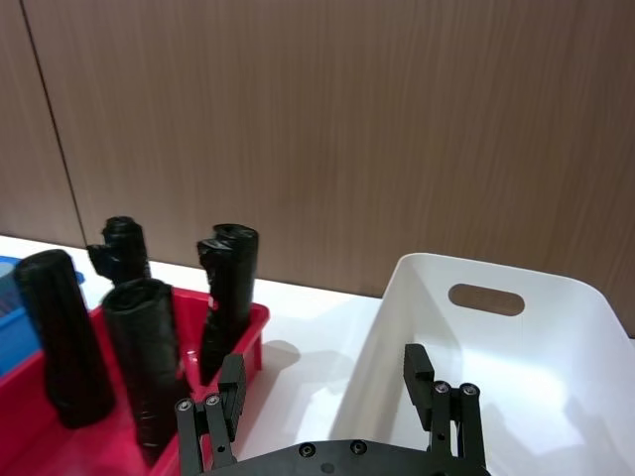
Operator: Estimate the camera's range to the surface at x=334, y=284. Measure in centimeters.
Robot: It's 57.7 cm away.
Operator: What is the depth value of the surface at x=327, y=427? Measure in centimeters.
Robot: About 36.0 cm from the camera.
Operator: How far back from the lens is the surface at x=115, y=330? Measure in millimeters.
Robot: Maybe 253 mm.
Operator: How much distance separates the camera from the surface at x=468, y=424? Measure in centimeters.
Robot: 12.1 cm or so.
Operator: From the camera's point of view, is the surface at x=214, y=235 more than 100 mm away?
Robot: yes
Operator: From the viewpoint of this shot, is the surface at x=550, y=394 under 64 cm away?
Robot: yes
